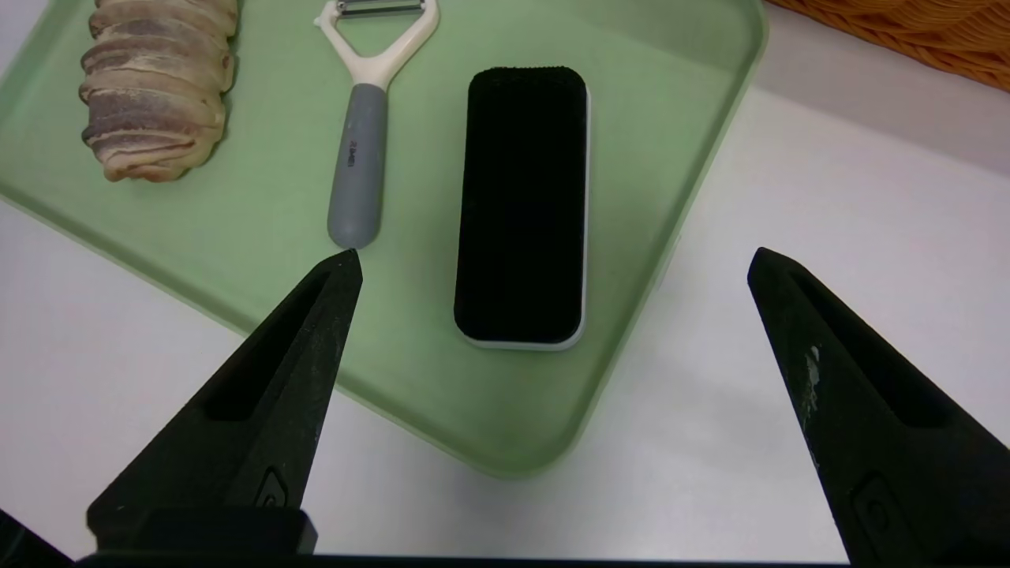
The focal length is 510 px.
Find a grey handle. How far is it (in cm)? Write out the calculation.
Pixel: (356, 199)
Edge pixels: (337, 163), (383, 169)
Span in pixels = √((383 - 337)² + (169 - 163)²) = 46 px
Actual span ≈ 2.2 cm
Depth = focal length × actual span / span in pixels = 510 × 2.2 / 46 = 24.4 cm
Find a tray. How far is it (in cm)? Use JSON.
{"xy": [215, 233], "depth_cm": 27.5}
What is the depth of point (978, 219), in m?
0.234
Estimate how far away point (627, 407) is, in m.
0.238
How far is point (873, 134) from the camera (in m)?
0.246
